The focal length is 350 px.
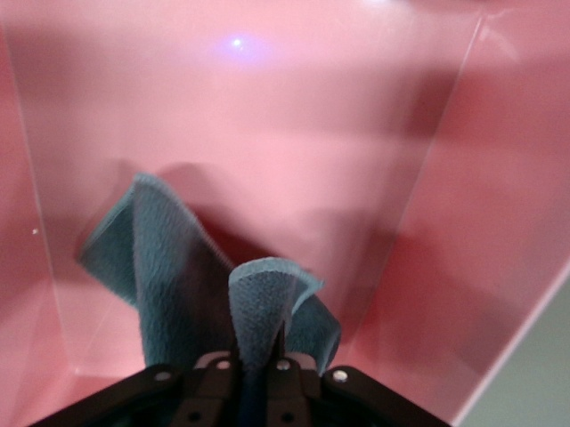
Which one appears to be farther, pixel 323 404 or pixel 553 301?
pixel 553 301

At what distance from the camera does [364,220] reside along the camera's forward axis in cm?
21.8

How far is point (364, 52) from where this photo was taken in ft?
0.559

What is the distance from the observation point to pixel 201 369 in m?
0.118

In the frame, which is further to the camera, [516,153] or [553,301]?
[553,301]

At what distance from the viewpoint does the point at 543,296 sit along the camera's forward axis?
0.127 metres

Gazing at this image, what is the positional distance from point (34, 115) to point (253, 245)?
0.135m

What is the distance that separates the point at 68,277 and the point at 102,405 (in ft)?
0.505

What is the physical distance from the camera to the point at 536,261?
0.130 meters

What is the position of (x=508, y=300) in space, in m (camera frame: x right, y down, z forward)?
(0.091, 0.035, 0.140)

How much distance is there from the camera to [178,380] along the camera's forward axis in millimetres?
112

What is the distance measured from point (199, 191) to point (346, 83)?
0.100m

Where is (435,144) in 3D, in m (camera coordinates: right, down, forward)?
(0.084, -0.040, 0.195)

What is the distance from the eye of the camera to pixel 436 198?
0.190 m

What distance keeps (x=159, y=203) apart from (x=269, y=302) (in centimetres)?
7.5

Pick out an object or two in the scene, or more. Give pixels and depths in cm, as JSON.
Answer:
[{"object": "cloth", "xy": [169, 266], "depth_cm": 16.0}]

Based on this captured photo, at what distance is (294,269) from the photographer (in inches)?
5.74

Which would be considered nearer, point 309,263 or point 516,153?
point 516,153
